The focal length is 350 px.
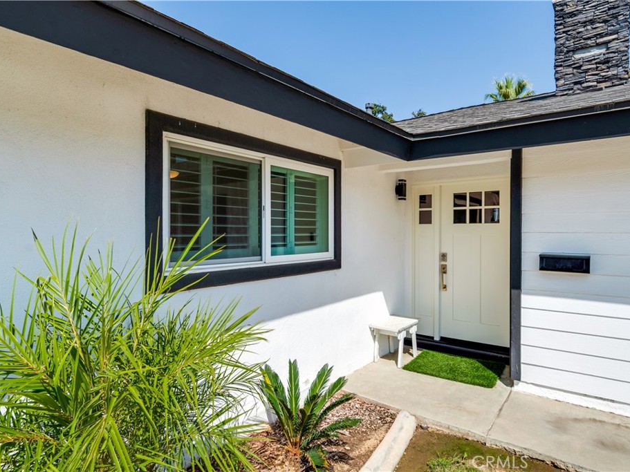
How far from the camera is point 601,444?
2980mm

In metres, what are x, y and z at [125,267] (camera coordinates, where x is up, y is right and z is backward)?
(-0.21, -1.29, -2.38)

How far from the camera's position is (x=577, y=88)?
15.7 ft

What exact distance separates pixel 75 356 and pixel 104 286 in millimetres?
577

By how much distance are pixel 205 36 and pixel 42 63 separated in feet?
3.15

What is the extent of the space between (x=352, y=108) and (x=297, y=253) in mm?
1583

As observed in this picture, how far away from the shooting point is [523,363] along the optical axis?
3.96m

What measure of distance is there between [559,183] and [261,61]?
11.1 feet

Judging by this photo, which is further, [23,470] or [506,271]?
[506,271]

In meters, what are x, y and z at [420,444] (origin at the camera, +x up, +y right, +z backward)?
(-1.83, 0.93, -3.07)

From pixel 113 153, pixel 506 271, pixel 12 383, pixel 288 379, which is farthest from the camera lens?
pixel 506 271

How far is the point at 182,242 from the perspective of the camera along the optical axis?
9.10 feet

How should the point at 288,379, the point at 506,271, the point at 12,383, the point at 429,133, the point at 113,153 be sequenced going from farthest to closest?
the point at 506,271, the point at 429,133, the point at 288,379, the point at 113,153, the point at 12,383

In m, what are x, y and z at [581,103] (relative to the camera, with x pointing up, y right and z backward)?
(1.39, 2.79, -3.69)

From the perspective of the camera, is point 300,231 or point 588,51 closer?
point 300,231

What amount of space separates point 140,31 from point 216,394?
202 centimetres

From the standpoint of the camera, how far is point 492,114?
472 centimetres

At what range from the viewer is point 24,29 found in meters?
1.40

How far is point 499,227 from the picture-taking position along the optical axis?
512 cm

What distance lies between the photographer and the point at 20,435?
4.56ft

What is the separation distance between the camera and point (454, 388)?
3975mm

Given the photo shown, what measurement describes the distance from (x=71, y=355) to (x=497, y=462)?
3.10m

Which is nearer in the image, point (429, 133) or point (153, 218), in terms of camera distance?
point (153, 218)
